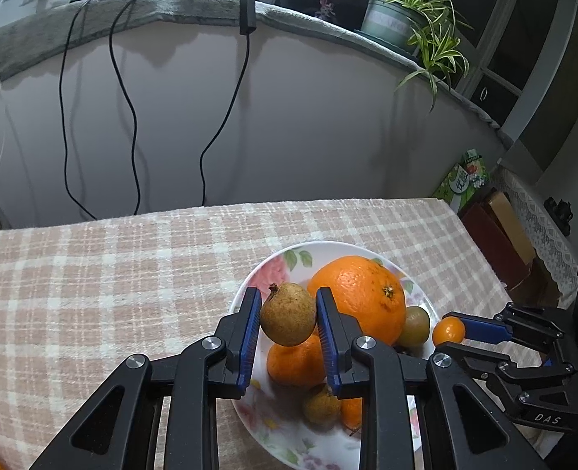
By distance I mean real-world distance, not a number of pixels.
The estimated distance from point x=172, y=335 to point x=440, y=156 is 767 millimeters.
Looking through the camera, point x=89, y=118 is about 243 millimeters away.
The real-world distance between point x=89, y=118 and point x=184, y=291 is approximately 290 millimeters.
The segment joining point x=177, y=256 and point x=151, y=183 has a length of 252 millimeters.
